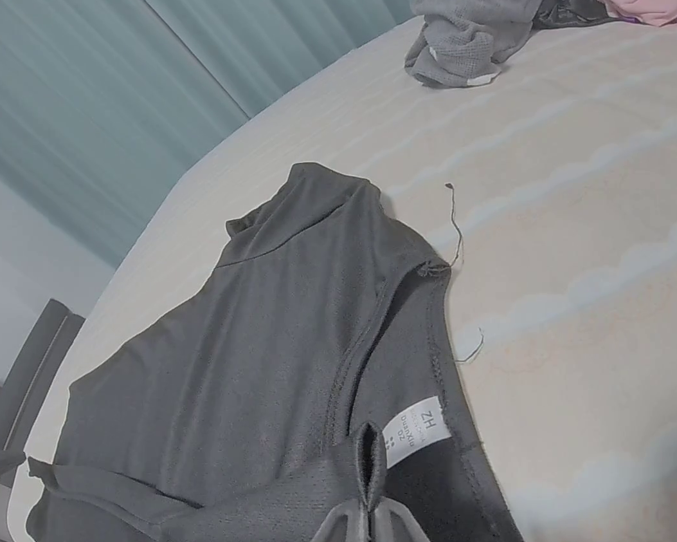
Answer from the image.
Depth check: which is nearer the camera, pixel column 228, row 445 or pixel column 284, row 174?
Pixel column 228, row 445.
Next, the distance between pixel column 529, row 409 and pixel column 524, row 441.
0.5 inches.
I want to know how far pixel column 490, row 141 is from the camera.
9.4 inches.
